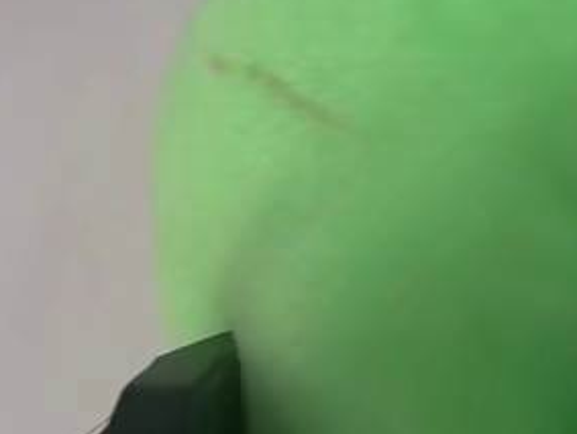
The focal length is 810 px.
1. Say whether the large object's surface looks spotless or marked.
It is marked, with a thin brownish streak near the top.
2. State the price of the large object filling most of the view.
Can't tell from the photo.
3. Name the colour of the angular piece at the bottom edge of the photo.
Very dark, nearly black.
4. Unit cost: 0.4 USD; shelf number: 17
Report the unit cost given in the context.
The unit cost is 0.4 USD.
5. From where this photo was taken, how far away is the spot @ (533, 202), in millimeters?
80 millimetres from the camera.
